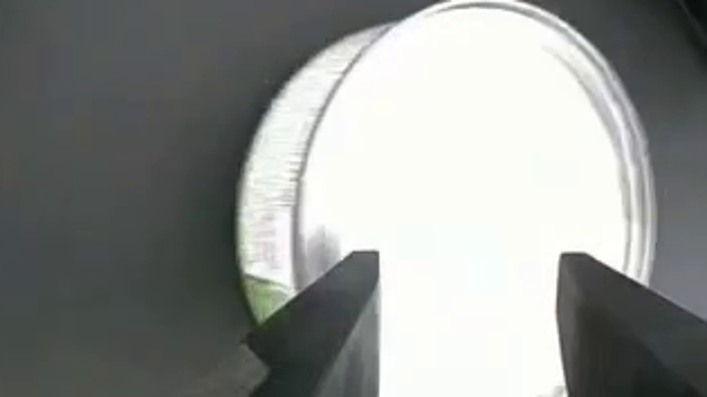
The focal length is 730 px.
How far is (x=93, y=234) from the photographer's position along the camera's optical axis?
0.436 ft

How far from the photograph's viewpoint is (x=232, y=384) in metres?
0.07

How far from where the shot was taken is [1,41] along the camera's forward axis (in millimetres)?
124

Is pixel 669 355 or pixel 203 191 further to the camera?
pixel 203 191

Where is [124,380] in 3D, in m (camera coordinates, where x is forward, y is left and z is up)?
(0.136, 0.041, -0.033)

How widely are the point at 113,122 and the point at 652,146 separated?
0.15m

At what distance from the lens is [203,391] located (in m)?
0.07

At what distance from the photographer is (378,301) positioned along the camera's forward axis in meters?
0.09

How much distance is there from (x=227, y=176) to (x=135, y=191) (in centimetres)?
1.8

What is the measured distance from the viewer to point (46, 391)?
13.0 centimetres

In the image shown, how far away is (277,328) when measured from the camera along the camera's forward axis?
8.1 cm

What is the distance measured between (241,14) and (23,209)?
0.177ft

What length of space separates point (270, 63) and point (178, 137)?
0.02m

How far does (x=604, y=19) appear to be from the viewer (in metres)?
0.20

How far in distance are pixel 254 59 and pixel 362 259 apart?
0.202ft

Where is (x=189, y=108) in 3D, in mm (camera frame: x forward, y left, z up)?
(141, 31, 17)

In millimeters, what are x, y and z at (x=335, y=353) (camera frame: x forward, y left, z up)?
(74, 2, -15)

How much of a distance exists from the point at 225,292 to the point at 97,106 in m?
0.04

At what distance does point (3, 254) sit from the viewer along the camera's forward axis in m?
0.13
